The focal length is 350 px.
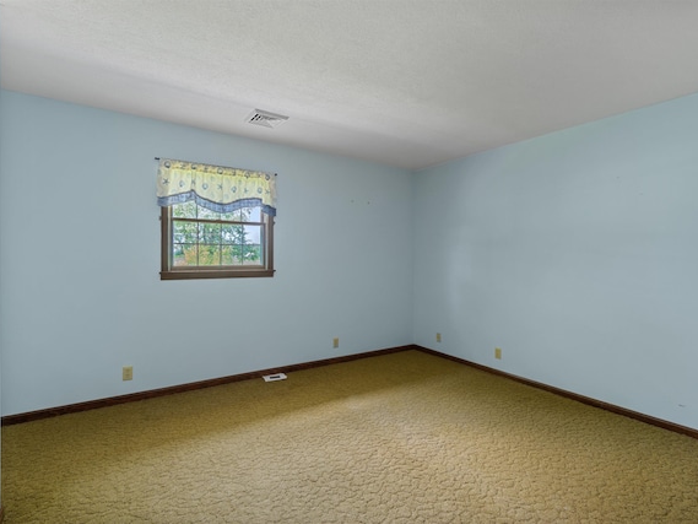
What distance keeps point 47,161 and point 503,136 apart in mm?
4067

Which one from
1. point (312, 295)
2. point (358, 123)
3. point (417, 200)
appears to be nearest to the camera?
point (358, 123)

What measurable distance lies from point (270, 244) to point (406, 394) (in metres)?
2.10

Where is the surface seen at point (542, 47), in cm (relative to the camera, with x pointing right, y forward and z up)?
(111, 201, 123)

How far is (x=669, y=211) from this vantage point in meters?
2.73

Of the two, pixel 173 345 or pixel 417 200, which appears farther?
pixel 417 200

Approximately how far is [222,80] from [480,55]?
169 centimetres

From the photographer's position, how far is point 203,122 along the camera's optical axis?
10.6 ft

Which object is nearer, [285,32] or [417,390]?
[285,32]

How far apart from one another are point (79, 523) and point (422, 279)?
13.5 ft

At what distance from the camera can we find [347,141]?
3.78 m

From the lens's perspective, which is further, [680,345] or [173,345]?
[173,345]

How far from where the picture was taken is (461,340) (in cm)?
434

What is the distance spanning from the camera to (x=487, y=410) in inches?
119

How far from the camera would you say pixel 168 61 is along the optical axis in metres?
2.20

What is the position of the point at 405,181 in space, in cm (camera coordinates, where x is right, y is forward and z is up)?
(81, 500, 116)

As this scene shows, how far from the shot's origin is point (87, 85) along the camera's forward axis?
252 centimetres

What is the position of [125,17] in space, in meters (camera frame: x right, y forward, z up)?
(-1.14, 1.79, 1.25)

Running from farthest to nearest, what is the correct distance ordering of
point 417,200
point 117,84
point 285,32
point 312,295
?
point 417,200 > point 312,295 > point 117,84 > point 285,32

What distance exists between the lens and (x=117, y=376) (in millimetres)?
3032

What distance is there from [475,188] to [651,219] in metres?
1.76

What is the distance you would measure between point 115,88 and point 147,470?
8.63 feet

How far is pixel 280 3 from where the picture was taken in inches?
65.9
